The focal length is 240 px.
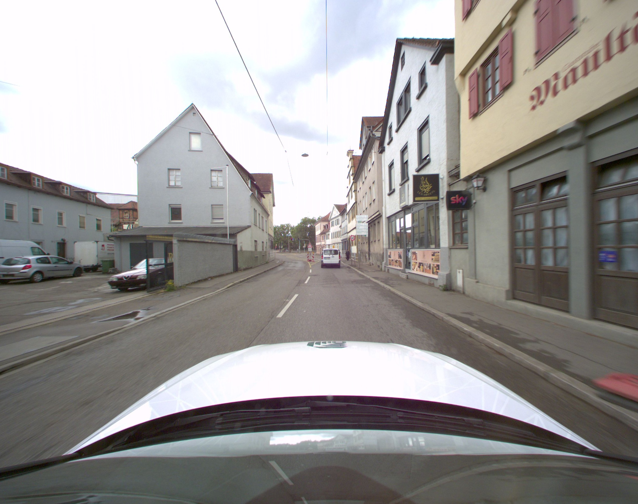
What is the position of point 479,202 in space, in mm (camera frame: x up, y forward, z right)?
(1327, 6693, 4365)

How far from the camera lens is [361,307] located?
6628mm

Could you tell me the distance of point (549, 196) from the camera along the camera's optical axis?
4767mm

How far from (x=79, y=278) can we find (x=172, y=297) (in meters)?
12.0

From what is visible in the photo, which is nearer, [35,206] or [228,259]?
[228,259]

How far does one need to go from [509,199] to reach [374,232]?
15153mm

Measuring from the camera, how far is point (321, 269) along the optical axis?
21201 mm

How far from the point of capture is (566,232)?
4.33 metres

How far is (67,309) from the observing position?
6.98m

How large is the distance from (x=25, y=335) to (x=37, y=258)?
13693 millimetres

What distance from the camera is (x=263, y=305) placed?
23.2 ft

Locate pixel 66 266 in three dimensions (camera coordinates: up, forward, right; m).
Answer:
(-0.98, 15.11, -16.26)

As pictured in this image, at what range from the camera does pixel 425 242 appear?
10.5m

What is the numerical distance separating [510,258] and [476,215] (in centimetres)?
162

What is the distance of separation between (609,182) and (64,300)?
14672 mm

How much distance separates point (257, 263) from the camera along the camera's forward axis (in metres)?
25.8

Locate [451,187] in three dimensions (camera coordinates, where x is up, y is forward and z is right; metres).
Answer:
(2.14, 8.17, 4.38)

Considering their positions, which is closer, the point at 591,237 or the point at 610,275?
the point at 610,275

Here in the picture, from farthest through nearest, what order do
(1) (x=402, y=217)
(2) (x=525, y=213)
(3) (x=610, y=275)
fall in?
1. (1) (x=402, y=217)
2. (2) (x=525, y=213)
3. (3) (x=610, y=275)

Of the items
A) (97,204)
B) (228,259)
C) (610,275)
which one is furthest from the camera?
(97,204)

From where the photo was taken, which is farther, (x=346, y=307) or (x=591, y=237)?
(x=346, y=307)

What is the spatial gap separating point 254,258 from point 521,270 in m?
21.6

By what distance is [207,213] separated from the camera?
21.9m
